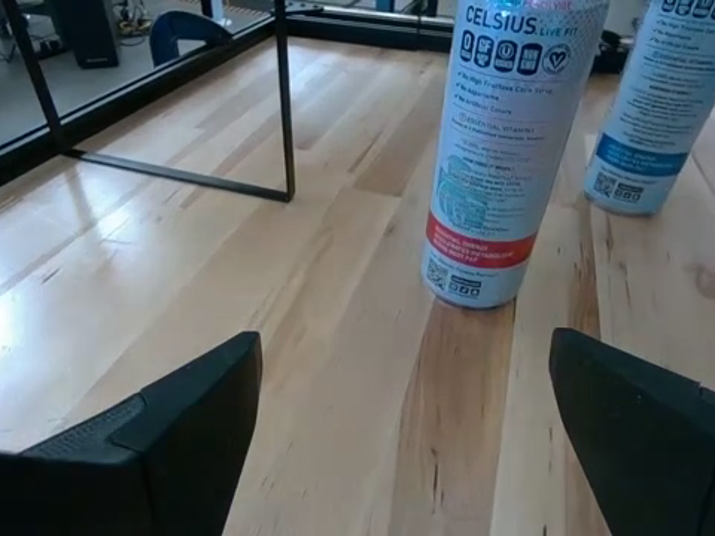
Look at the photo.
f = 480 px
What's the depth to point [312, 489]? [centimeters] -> Maybe 18.5 centimeters.
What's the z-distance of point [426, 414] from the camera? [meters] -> Close to 0.211 meters.
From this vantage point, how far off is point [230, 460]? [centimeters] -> 8.6 centimeters or so.
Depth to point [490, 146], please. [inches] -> Point [490, 146] sits about 8.0 inches away.
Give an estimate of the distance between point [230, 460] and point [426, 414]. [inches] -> Just about 5.5 inches.
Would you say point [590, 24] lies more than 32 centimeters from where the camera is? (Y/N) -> N
